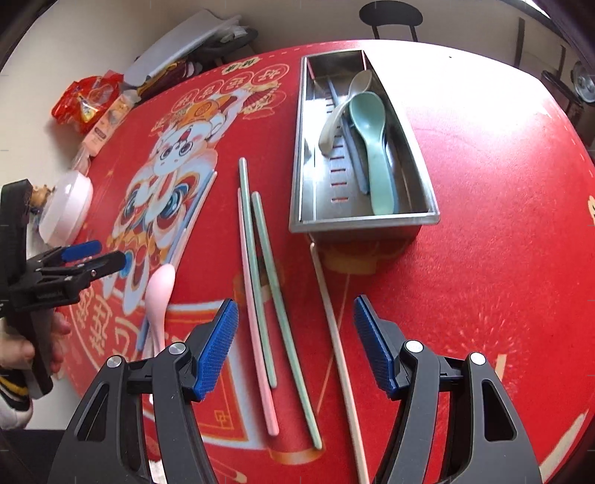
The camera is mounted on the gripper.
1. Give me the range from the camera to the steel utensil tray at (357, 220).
Around 13 cm.
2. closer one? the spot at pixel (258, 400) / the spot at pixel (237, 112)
Pretty sure it's the spot at pixel (258, 400).
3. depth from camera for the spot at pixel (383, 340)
Around 8 cm.
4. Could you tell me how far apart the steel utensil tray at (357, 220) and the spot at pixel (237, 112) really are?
About 27 cm, straight-line.
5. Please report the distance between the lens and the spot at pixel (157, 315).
The camera is 19 cm from the spot at pixel (157, 315).
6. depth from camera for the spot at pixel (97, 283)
Roughly 27 cm from the viewpoint.
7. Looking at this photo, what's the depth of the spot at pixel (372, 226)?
The camera is 13 cm from the spot at pixel (372, 226).
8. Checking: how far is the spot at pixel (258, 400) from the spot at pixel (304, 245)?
About 13 cm, straight-line.
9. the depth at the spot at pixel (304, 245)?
It's about 18 cm away.
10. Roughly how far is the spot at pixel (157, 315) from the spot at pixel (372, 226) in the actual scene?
I get 20 cm.
